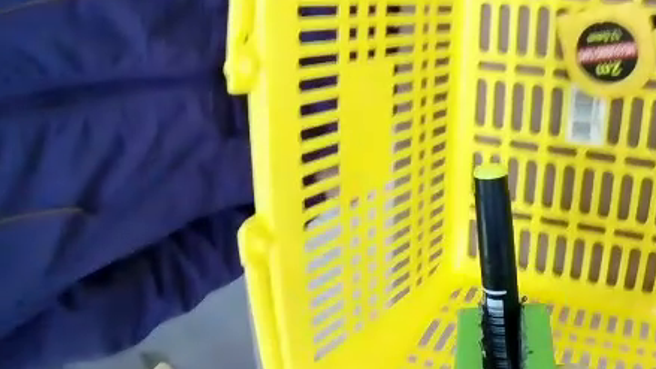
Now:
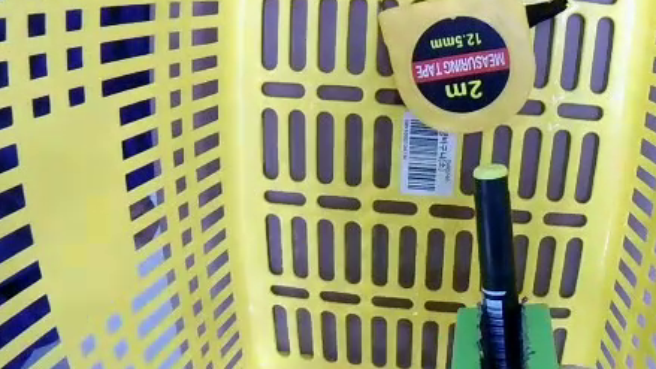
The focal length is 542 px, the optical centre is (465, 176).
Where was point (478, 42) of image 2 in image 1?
[617, 39]
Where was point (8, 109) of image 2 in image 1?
[336, 55]
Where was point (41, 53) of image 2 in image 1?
[355, 26]
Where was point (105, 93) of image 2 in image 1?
[386, 54]
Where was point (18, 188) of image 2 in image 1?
[335, 100]
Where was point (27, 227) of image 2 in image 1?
[336, 122]
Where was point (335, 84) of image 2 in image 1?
[526, 64]
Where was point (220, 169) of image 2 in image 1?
[446, 115]
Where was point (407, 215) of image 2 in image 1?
[569, 157]
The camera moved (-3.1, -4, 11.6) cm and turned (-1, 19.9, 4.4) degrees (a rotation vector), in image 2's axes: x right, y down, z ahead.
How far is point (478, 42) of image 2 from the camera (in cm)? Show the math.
Match in image 1: (617, 39)
Lens distortion: too large to triangulate
Depth ≈ 21.0 cm
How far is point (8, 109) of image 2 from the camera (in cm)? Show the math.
Match in image 1: (336, 55)
Lens distortion: too large to triangulate
Depth ≈ 11.1 cm
